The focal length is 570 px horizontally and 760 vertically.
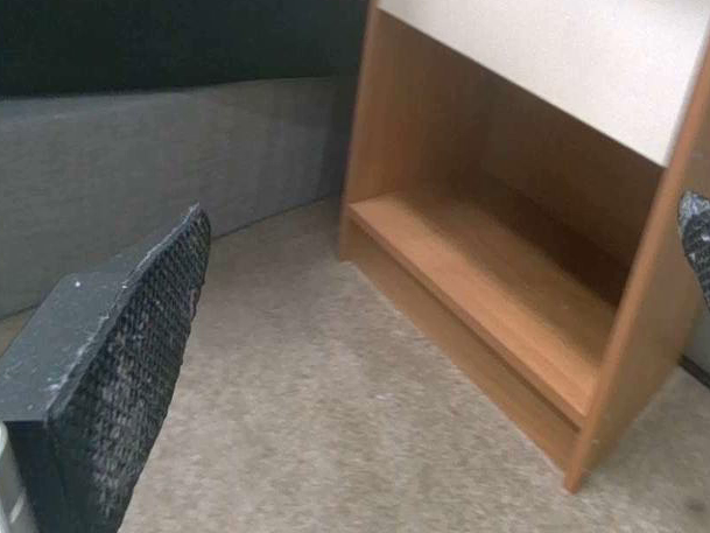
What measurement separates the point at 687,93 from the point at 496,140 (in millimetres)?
383

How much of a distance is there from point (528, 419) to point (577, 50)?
24.8cm

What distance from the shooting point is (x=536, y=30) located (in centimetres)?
41.2

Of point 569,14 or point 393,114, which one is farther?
point 393,114

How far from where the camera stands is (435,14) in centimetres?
47.4

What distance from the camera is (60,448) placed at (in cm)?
7.7

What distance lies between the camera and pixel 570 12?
390 millimetres

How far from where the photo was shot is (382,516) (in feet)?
1.413

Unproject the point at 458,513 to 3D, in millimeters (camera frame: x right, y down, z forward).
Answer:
(81, 143, 443)

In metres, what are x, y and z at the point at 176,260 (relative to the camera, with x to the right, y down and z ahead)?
(-0.033, -0.001, 0.108)

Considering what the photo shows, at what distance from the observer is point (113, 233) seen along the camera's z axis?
54.7 cm

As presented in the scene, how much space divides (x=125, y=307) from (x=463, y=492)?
40.6 centimetres

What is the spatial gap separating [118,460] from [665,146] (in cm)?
37.7

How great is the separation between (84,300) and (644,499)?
0.505 metres

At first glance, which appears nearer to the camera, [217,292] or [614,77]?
[614,77]

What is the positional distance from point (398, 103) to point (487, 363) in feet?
0.724

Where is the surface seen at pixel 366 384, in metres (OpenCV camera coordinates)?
(0.012, 0.080, 0.521)

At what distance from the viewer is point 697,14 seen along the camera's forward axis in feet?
1.089

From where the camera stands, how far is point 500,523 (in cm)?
44.4

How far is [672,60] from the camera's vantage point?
0.349m
